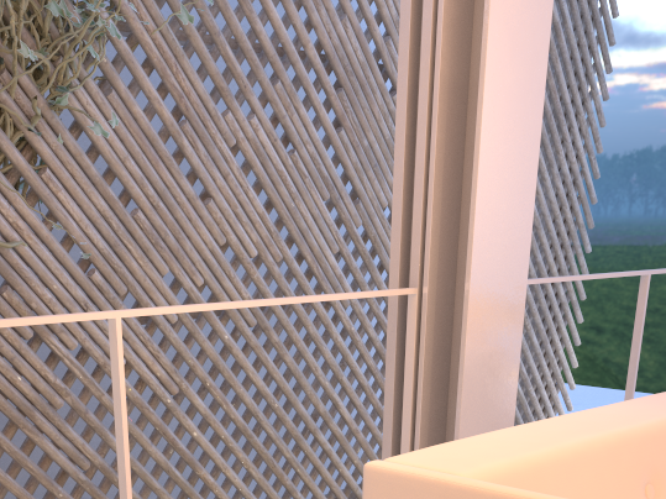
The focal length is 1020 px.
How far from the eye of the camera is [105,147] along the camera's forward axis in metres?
3.11

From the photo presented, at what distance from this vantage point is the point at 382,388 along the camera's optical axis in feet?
13.9

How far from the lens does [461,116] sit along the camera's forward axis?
67.8 inches

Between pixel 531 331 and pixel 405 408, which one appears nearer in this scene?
pixel 405 408

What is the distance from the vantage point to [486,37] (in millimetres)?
1626

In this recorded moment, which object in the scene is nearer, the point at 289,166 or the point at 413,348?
the point at 413,348

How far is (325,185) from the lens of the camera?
12.9 feet

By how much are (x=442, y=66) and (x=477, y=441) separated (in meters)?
0.66

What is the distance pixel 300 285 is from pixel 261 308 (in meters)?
0.16

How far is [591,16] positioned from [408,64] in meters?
4.10

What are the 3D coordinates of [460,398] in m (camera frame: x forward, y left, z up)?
(1.64, -0.20, -0.22)

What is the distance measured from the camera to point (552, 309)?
541 cm

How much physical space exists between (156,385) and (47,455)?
1.47 ft

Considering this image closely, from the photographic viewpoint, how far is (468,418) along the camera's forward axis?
1.66 meters

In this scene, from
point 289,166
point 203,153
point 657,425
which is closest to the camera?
point 657,425

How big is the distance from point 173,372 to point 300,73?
1075mm

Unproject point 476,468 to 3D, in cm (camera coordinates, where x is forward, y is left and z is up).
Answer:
(107, -15, -21)

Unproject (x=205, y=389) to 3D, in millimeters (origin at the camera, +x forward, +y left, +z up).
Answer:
(3509, 422, -435)

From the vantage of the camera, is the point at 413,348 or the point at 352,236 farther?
the point at 352,236

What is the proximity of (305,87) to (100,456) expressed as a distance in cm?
143

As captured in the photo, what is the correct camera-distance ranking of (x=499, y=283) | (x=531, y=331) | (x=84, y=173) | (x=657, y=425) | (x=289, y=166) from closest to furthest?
(x=657, y=425)
(x=499, y=283)
(x=84, y=173)
(x=289, y=166)
(x=531, y=331)

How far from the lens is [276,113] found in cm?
371

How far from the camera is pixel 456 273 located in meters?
1.74
